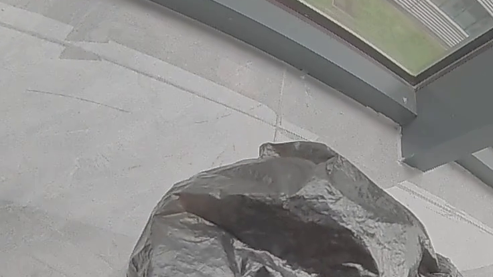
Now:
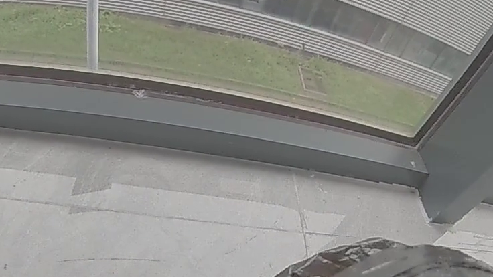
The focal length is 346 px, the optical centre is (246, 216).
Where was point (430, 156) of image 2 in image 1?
[424, 101]
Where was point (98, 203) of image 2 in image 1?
[82, 43]
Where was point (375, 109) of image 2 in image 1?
[386, 34]
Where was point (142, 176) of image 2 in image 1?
[133, 27]
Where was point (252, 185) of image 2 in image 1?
[240, 67]
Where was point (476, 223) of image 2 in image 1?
[445, 183]
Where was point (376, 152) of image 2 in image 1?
[374, 78]
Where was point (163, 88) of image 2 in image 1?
out of view
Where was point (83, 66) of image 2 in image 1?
out of view
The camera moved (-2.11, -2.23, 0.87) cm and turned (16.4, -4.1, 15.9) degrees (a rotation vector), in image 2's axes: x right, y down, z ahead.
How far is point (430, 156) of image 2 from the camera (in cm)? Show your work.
In image 1: (424, 101)
Lens distortion: too large to triangulate
Estimated depth: about 58.9 cm
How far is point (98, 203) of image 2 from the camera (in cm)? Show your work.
In image 1: (82, 43)
Lens distortion: too large to triangulate
Estimated depth: about 41.6 cm
